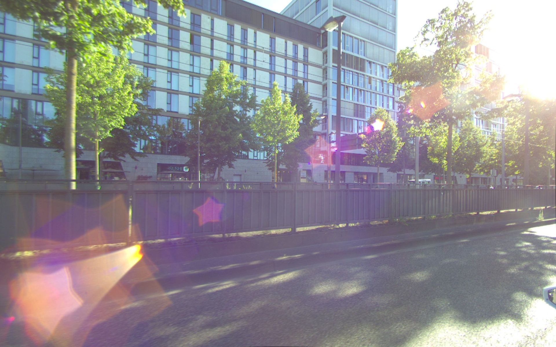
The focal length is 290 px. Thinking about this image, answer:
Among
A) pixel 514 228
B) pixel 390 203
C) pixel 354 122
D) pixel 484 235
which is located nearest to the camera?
pixel 390 203

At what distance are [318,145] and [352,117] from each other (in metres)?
8.54

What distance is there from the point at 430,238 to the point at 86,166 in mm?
38751

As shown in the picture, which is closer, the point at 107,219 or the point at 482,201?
the point at 107,219

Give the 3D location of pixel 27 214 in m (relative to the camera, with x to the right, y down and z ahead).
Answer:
(-3.13, 0.47, 3.53)

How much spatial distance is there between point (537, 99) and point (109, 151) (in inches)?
1187

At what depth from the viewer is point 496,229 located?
843 cm

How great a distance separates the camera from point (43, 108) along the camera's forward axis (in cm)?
3250

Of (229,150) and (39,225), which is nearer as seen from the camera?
(39,225)

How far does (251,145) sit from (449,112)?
2173 centimetres

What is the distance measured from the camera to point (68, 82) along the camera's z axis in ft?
13.6

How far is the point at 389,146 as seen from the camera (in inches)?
914

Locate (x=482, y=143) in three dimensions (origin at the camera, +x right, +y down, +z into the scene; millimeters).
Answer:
(36181, -5528, 51099)

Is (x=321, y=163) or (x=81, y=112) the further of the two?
(x=321, y=163)

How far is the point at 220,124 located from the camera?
28443 millimetres

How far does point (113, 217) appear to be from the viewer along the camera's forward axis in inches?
159

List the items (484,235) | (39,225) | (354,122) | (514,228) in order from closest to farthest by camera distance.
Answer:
(39,225) → (484,235) → (514,228) → (354,122)

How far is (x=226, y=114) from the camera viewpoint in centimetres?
3018

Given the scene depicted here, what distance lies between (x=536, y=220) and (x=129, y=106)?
58.4 feet

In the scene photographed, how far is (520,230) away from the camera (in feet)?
28.3

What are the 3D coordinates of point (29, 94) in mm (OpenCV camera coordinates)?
(-27844, -8702, 31635)

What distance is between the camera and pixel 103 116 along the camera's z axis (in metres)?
13.2

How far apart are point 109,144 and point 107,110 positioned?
1174 centimetres
